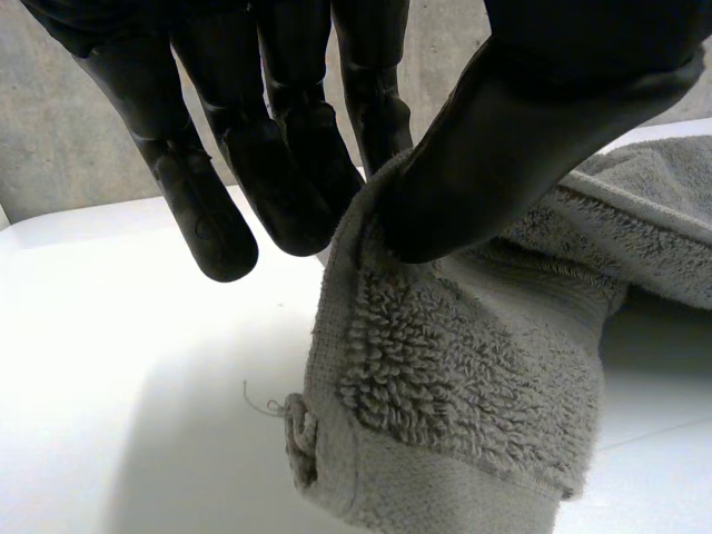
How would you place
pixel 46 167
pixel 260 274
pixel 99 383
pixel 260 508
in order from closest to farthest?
pixel 260 508 → pixel 99 383 → pixel 260 274 → pixel 46 167

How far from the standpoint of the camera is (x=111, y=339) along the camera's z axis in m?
0.293

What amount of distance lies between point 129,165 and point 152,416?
1.519 ft

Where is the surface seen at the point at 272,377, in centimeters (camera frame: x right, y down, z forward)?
(-4.7, 6.0, 24.3)

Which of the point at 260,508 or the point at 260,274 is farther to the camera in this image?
the point at 260,274

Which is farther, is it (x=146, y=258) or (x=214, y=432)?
(x=146, y=258)

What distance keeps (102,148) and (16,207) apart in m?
0.140

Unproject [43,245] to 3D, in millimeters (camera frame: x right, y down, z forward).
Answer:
(-342, -28, 472)

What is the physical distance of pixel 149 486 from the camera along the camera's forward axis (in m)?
0.191

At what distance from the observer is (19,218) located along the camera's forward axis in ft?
1.890

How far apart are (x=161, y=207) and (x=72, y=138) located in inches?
5.66

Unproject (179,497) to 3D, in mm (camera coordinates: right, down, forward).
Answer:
(-76, 97, 185)

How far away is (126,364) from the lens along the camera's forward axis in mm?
268

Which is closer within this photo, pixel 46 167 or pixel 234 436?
pixel 234 436

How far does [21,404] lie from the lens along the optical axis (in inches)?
9.59

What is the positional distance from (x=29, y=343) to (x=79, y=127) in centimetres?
36.9

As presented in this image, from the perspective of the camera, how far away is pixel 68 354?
283 millimetres

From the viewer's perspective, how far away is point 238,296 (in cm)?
32.7

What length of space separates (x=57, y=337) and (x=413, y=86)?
1.759 ft

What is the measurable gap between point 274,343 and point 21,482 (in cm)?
13.6

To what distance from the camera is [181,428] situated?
0.218 meters

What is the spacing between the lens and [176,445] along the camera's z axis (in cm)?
20.9

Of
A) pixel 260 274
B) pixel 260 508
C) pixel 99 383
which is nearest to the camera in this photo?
pixel 260 508
